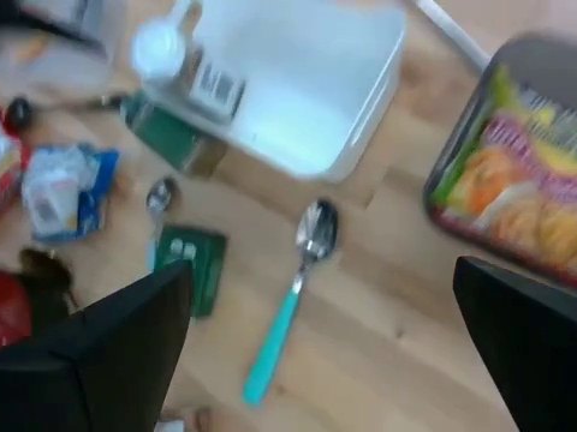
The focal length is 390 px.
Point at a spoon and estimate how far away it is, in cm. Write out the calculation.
Location: (317, 227)
Edges: (259, 403), (328, 202)
Apparent size = √((328 - 259)² + (403 - 202)²) = 213 px
Actual size ≈ 19.3 cm
Depth = focal length × actual size / apparent size = 390 × 19.3 / 213 = 35.3 cm
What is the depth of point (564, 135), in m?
0.24
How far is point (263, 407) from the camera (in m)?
0.35
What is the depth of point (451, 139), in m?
0.26
